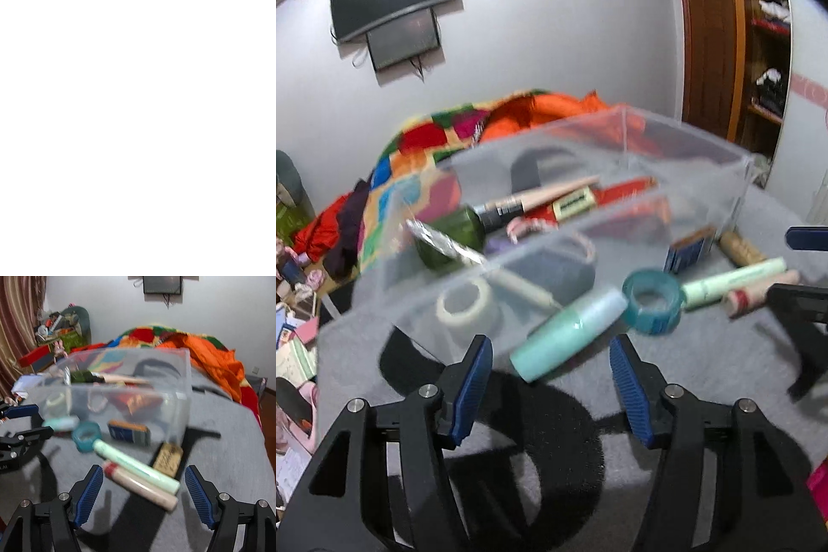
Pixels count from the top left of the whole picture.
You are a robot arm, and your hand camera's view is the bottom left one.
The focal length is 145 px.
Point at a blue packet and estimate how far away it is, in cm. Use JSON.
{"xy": [129, 433], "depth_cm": 17.2}
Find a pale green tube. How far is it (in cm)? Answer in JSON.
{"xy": [137, 463], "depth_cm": 14.7}
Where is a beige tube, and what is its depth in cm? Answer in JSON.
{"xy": [141, 487], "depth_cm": 13.0}
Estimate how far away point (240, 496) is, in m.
0.122
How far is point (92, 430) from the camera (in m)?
0.179
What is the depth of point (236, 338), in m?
1.137
